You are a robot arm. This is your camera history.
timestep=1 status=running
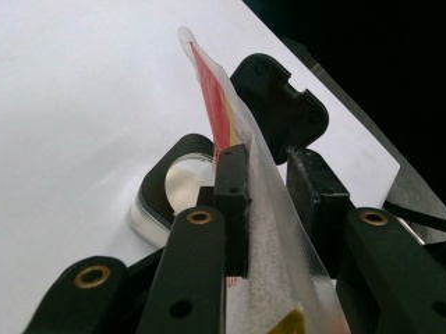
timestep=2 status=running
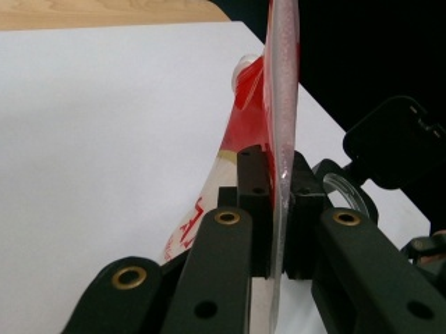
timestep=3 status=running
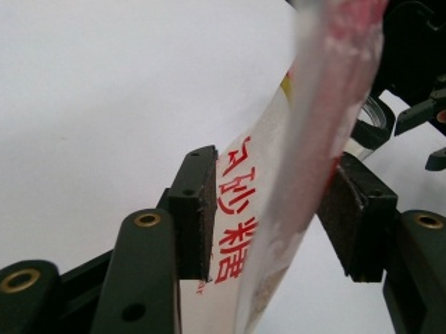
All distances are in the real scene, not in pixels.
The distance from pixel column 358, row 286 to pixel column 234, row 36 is 342 mm.
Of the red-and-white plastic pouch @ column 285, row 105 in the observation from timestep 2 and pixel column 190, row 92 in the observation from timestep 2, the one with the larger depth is pixel column 190, row 92 in the observation from timestep 2.
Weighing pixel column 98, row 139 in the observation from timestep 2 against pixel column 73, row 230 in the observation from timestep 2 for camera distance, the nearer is pixel column 73, row 230 in the observation from timestep 2.
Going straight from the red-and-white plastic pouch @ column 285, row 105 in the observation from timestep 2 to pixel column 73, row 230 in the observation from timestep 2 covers 176 mm.
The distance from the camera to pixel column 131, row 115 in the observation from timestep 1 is 314 mm.
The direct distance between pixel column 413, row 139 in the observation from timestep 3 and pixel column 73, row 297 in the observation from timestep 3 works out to 516 mm.
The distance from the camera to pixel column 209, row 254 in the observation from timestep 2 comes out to 63 mm.
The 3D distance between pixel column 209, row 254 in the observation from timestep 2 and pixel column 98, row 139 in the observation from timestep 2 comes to 220 mm.
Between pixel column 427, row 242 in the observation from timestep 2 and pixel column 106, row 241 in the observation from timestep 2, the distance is 222 mm.
